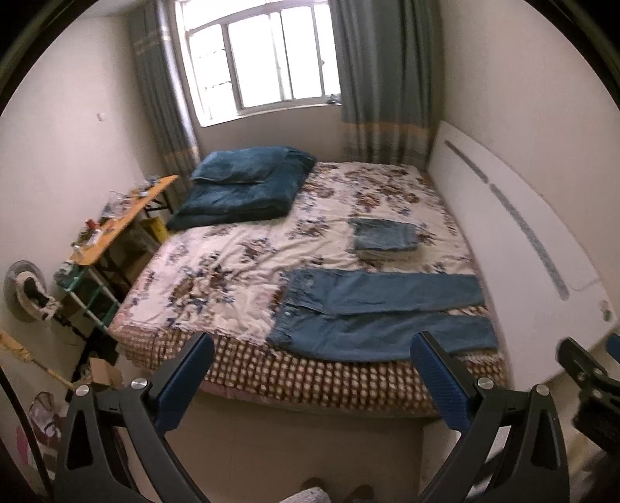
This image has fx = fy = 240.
Along the depth axis, point 230,117 lies beyond point 134,274 by 343 millimeters.
Along the depth axis, point 163,277 lies beyond point 221,376 by 409 millimeters.
Along the depth axis, point 193,78 lies beyond point 156,274 by 467 millimeters.
The distance from the camera to point 152,316 is 901 millimeters.
A straight line from point 230,117 to point 134,274 would be 1697 millimeters long.
